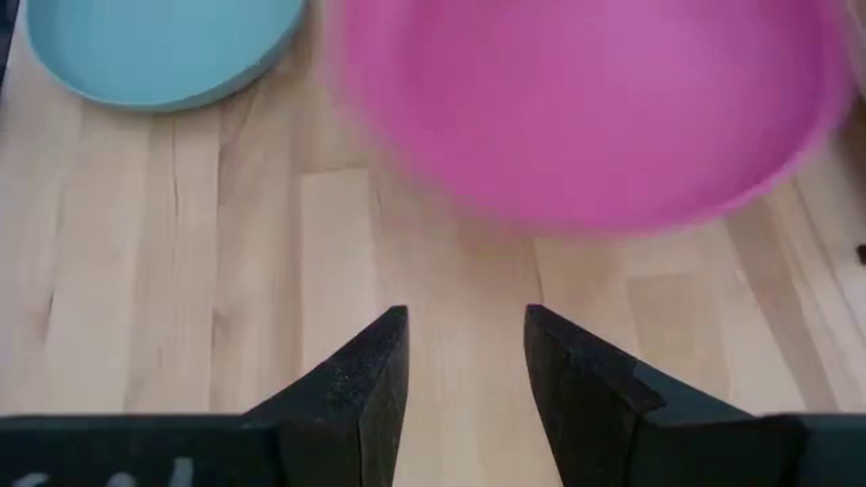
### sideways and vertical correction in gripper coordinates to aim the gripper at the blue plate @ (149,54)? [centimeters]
Left: 19.6 cm, up: 7.3 cm.

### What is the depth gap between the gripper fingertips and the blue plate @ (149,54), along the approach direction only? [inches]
8.5 in.

